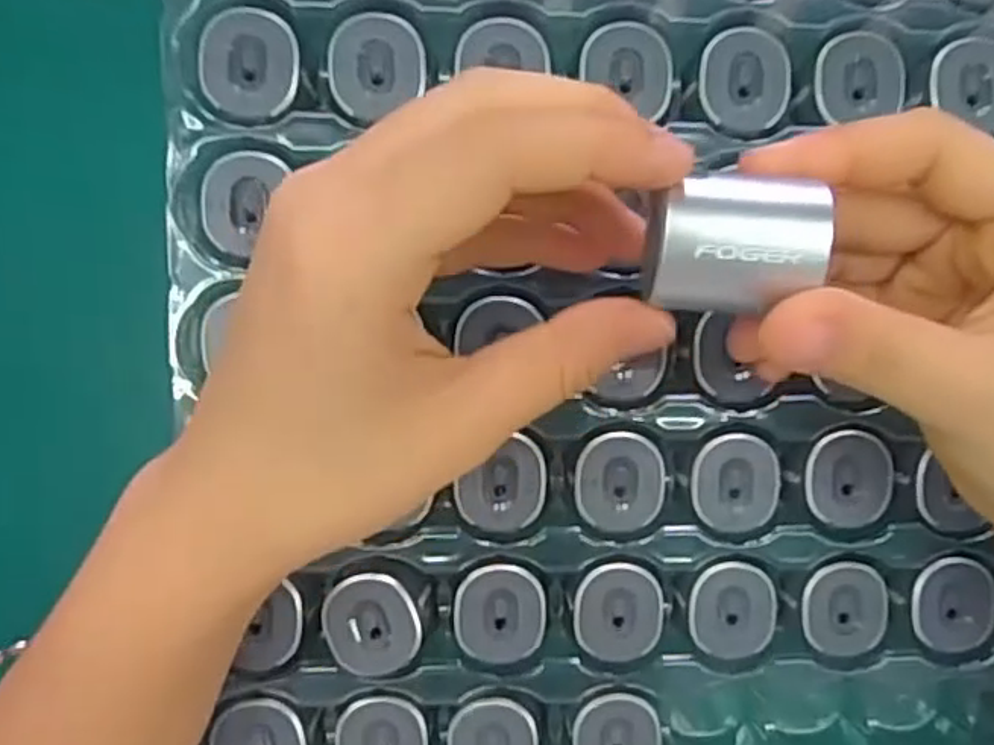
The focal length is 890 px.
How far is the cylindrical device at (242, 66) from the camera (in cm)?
24.7
